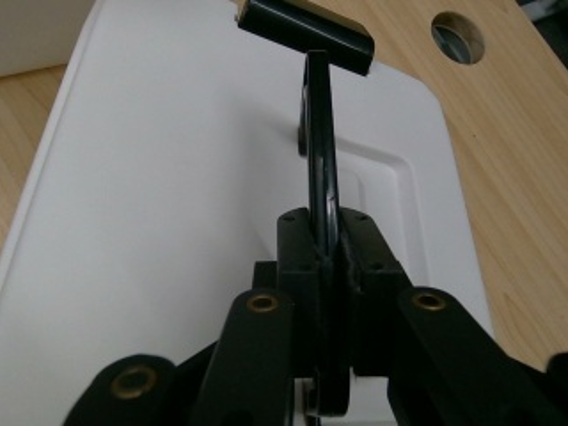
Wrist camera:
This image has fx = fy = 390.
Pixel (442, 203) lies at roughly 24 cm from the camera.
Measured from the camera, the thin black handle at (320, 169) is 10 cm away.
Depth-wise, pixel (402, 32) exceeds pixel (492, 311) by 5 cm.
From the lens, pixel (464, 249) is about 24 cm away.
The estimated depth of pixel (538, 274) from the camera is 26 cm.
